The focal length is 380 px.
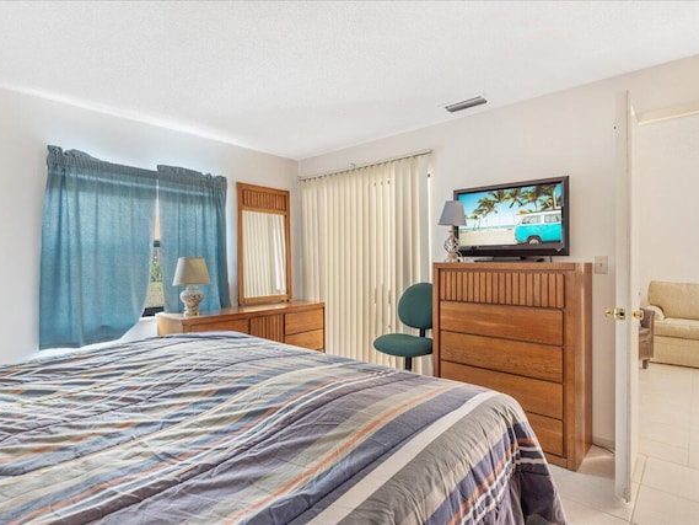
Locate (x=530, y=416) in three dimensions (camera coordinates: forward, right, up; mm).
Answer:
(2410, 1115, -952)

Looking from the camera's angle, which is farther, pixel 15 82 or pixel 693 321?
pixel 693 321

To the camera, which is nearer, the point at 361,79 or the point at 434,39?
the point at 434,39

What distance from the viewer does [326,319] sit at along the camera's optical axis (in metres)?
4.20

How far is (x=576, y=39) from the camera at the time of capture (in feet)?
7.00

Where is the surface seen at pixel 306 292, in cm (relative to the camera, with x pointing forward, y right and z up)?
(446, -51, -35)

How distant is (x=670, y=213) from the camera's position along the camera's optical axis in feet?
17.1

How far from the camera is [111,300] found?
9.68ft

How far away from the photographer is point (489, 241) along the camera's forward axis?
2971 millimetres

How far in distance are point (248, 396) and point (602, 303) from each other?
242cm

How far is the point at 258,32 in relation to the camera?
1984 millimetres

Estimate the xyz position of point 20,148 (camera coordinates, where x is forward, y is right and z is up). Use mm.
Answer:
(2581, -2294, 795)

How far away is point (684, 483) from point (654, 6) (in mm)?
2463

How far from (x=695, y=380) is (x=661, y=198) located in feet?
8.12

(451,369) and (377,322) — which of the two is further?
(377,322)

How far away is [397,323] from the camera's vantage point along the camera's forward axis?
365 cm

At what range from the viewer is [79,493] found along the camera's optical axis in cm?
74

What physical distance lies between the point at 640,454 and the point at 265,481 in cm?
273

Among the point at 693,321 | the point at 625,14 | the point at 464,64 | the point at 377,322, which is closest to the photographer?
the point at 625,14

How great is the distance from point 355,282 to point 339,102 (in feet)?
5.79

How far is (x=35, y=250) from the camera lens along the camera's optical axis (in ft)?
8.72

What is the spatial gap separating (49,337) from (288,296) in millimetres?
2169

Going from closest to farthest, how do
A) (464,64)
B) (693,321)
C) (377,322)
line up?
1. (464,64)
2. (377,322)
3. (693,321)
